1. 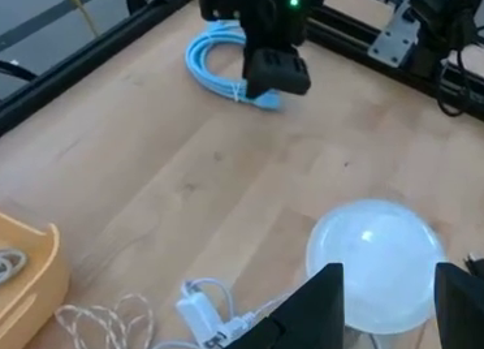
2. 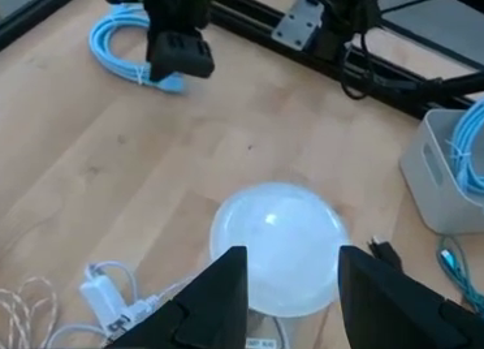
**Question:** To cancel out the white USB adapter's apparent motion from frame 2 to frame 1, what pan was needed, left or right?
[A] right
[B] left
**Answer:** [A]

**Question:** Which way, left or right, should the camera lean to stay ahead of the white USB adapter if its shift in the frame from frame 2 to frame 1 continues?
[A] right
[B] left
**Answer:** [A]

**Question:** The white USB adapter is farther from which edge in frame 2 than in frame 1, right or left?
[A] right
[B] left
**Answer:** [A]

